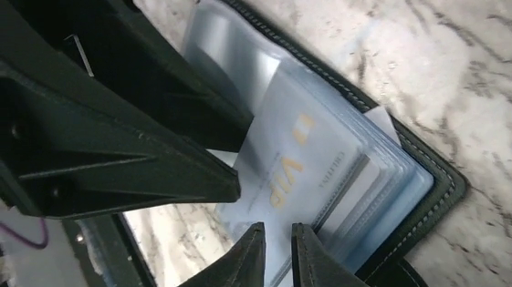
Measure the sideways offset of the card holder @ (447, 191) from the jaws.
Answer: Right by 59 millimetres
